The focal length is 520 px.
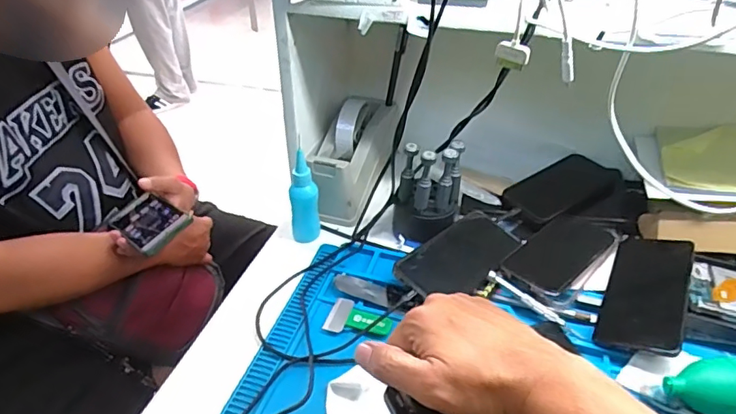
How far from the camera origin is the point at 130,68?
2.447m

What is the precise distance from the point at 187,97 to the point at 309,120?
221.5 cm

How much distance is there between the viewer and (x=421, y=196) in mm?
593

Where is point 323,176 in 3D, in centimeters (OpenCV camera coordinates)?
(-5.3, -3.6, 61.6)

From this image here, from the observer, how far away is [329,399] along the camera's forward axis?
1.509ft

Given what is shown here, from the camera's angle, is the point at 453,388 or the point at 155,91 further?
the point at 155,91

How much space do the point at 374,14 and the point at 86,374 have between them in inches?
24.89

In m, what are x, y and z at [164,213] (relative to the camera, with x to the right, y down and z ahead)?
(-0.290, 0.010, 0.736)

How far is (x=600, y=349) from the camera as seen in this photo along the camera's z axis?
0.500 meters

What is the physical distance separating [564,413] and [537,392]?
1.9cm

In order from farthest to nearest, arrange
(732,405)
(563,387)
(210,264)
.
(210,264) → (732,405) → (563,387)

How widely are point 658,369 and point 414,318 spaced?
0.285m

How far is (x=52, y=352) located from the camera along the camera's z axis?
72.7 cm

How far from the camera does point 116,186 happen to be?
2.588 feet

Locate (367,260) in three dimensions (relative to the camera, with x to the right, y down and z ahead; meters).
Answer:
(0.000, 0.062, 0.604)

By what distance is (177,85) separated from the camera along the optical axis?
2594 mm

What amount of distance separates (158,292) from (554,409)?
67.6 centimetres

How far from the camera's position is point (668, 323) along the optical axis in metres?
0.494

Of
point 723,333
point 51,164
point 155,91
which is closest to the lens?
point 723,333

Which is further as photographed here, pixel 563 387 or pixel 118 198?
pixel 118 198

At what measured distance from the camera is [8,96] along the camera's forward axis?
66.8 cm

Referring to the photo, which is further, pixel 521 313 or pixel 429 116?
pixel 429 116

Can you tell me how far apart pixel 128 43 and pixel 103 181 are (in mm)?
1990
